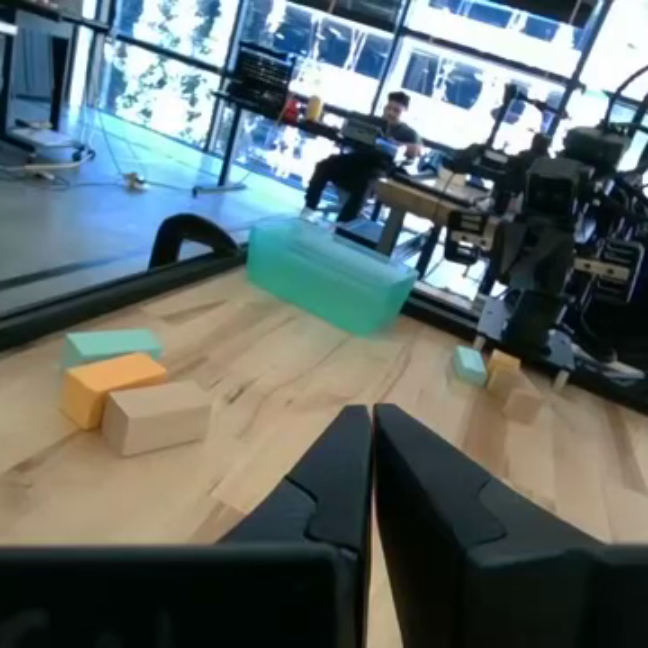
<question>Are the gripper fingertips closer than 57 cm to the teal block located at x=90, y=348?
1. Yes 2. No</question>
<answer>1.</answer>
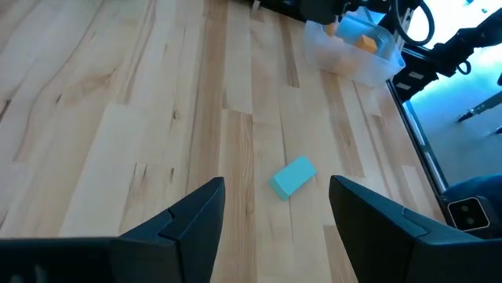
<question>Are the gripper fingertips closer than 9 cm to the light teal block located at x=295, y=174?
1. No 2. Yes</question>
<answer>1.</answer>
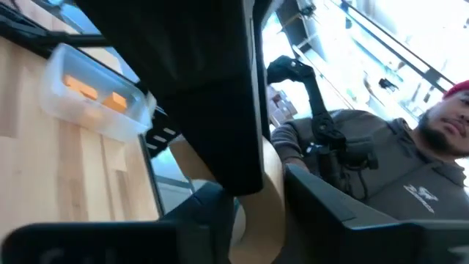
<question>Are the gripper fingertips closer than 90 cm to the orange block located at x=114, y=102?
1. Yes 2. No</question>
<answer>1.</answer>
